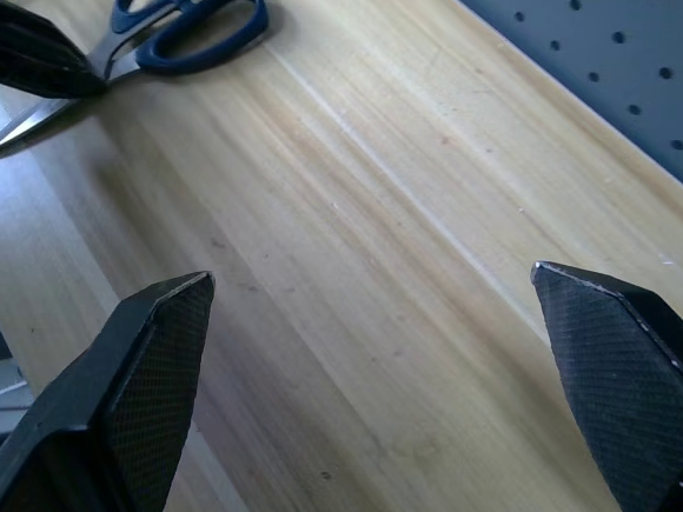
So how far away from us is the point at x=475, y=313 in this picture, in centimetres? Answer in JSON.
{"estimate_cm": 18.7}
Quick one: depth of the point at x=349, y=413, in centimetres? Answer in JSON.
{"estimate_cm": 17.6}
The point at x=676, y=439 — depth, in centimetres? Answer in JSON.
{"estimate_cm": 6.3}
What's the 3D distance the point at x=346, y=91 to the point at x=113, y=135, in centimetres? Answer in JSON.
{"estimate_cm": 12.0}
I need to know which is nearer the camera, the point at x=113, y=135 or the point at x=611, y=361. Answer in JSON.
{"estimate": "point at x=611, y=361"}
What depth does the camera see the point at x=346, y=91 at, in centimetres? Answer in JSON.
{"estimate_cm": 23.0}
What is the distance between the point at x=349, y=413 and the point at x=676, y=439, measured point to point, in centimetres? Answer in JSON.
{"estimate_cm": 12.6}
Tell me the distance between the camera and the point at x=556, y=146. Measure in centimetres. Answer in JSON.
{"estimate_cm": 21.2}
